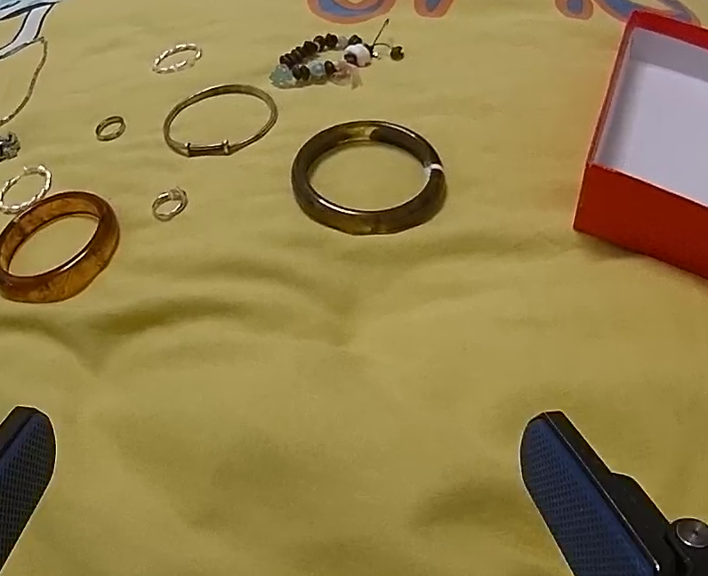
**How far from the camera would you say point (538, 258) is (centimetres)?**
23 cm

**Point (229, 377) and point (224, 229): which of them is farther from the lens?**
point (224, 229)

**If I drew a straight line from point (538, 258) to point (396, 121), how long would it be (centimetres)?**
12 cm

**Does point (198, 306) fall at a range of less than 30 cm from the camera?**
yes

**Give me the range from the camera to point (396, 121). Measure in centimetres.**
29 cm

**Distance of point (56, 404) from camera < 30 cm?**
yes

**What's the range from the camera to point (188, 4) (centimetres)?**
43 cm

